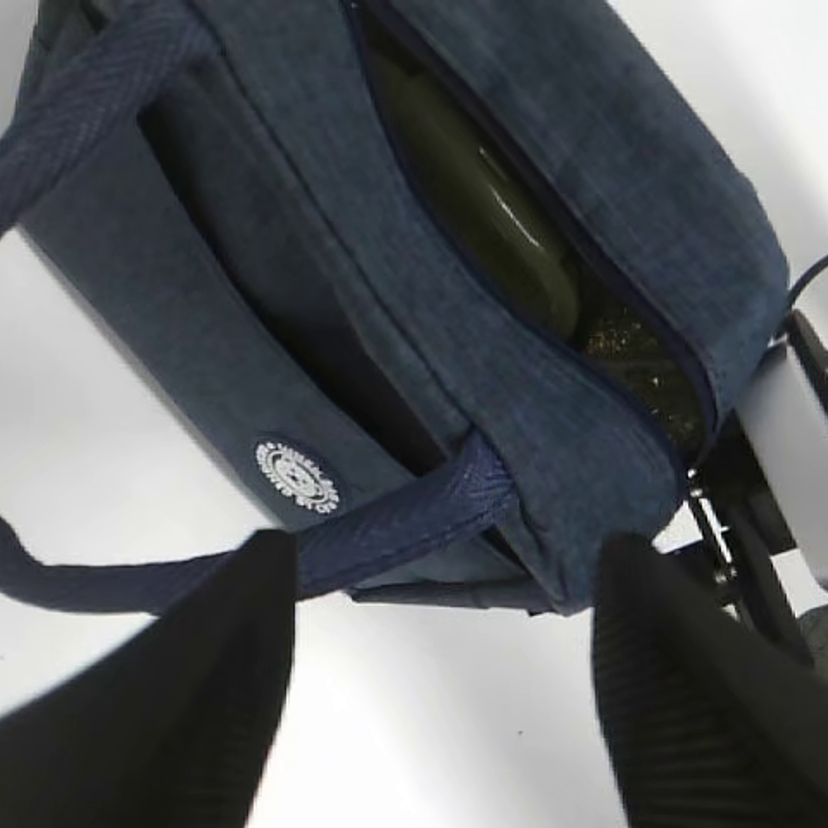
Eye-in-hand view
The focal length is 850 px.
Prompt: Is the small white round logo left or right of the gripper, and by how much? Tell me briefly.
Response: Close to 56 mm left.

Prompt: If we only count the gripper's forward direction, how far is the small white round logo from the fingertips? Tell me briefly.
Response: 161 mm in the pointing direction.

